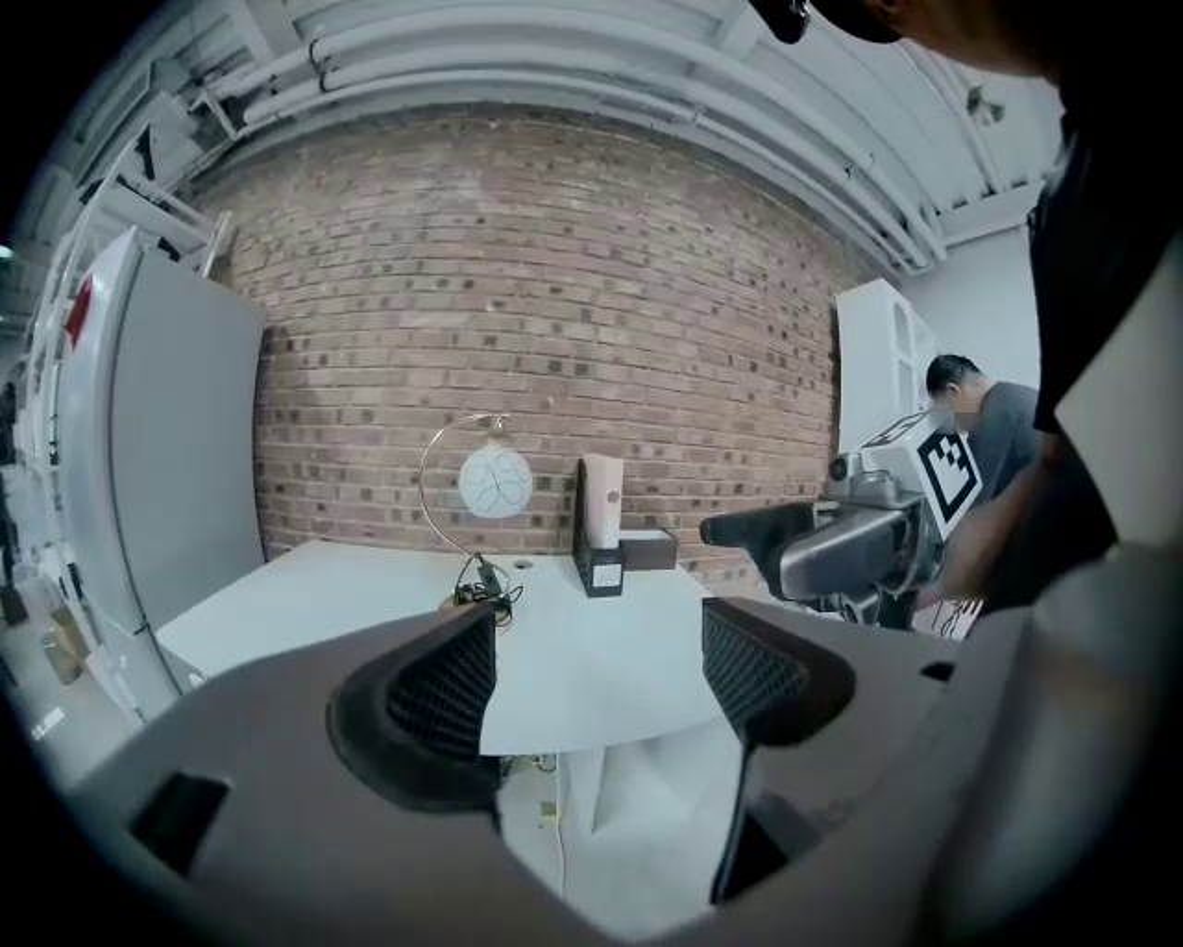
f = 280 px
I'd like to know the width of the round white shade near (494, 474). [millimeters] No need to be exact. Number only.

122

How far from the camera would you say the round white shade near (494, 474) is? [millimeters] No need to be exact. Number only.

435

